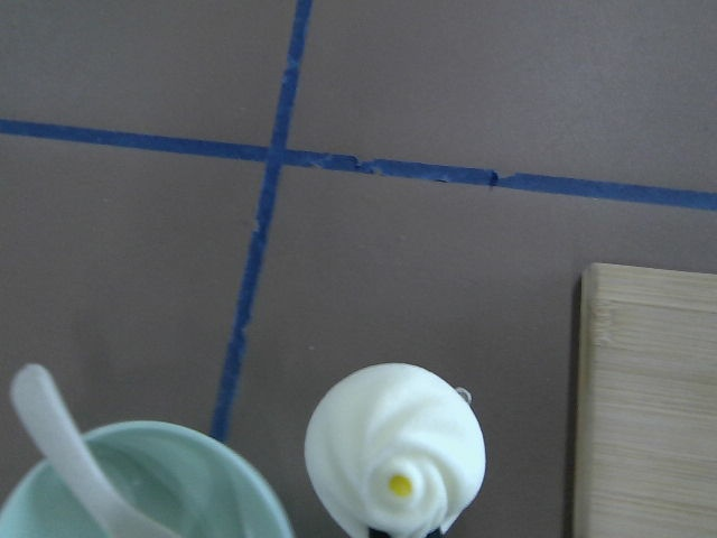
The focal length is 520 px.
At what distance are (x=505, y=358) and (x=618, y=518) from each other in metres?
0.09

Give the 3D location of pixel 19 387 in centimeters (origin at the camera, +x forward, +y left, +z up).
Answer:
(28.7, 18.9, -6.7)

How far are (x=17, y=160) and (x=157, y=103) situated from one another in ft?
0.32

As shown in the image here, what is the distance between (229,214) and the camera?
30.3cm

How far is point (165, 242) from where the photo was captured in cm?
30.4

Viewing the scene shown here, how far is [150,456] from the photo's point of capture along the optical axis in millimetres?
244

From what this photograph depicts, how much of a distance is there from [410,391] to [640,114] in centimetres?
21.5

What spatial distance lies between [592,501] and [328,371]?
0.14 metres

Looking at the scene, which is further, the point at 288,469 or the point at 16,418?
the point at 16,418

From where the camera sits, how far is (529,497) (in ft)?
0.82

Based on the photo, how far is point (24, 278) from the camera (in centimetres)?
30.7

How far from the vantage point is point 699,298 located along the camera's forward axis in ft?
0.82

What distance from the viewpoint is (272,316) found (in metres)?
0.29

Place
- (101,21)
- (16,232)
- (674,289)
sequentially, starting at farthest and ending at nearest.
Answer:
(101,21) → (16,232) → (674,289)

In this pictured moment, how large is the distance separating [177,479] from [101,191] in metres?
0.18

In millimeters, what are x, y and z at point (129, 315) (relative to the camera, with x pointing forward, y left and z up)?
(295, 131, -27)

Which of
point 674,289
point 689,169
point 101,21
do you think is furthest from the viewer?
point 101,21

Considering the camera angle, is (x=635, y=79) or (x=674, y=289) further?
(x=635, y=79)

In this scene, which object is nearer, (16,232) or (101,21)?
(16,232)

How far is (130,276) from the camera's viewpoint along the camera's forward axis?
30.1 cm

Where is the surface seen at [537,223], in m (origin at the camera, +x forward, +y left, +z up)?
(0.283, -0.097, 0.024)

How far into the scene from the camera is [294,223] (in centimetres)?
29.8

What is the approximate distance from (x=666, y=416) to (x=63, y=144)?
0.37 metres
